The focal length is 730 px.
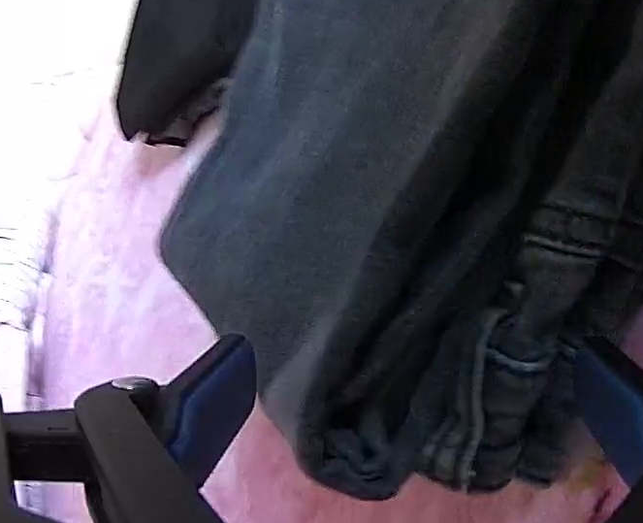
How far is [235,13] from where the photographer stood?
1.520 ft

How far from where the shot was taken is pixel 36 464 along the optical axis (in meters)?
0.092

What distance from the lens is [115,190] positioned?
0.701 meters

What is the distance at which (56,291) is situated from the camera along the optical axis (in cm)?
82.6

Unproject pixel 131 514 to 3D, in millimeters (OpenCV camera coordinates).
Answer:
(-21, 28, 73)

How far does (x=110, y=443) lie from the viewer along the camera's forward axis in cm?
8.8

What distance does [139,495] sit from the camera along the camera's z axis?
77 mm

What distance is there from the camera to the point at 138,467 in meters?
0.083

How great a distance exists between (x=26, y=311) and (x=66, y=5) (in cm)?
39.4

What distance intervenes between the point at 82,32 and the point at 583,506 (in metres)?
0.877

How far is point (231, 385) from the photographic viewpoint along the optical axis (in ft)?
0.419

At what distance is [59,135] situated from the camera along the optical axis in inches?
38.24

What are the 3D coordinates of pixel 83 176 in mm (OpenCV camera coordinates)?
(-302, -101, 871)

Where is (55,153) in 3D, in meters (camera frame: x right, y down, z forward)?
(-0.390, -0.147, 0.990)
